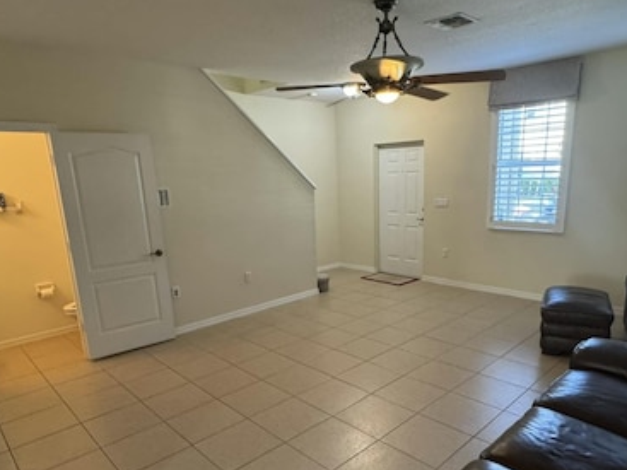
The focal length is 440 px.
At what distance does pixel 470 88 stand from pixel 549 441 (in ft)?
15.5

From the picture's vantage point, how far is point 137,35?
138 inches

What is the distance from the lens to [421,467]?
2.25m

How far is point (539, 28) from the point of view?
11.8 ft

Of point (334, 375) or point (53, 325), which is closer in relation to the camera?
point (334, 375)

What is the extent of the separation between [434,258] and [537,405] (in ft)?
13.9

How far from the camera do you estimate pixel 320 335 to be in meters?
4.35

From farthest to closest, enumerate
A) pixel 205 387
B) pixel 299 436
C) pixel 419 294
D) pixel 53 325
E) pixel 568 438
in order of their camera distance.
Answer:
pixel 419 294, pixel 53 325, pixel 205 387, pixel 299 436, pixel 568 438

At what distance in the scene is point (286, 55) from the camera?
4129 millimetres

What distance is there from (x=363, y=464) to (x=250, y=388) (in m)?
1.23

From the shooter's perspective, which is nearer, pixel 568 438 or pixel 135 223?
pixel 568 438

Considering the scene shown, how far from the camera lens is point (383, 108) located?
21.3 ft

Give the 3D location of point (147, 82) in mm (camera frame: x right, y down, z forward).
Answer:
(-1485, -1343, 4282)

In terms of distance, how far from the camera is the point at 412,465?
2.27 meters

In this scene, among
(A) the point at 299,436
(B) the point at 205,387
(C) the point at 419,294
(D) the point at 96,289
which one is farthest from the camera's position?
(C) the point at 419,294

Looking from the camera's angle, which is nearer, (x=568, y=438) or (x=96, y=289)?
(x=568, y=438)

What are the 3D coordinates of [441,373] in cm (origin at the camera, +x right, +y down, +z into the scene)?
(103, 111, 336)

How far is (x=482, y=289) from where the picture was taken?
5.62m

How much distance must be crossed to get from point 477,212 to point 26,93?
479 cm

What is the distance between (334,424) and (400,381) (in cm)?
76

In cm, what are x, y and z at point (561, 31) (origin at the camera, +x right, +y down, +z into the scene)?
(203, -163, 373)

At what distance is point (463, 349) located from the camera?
150 inches

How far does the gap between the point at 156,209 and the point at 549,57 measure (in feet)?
13.8
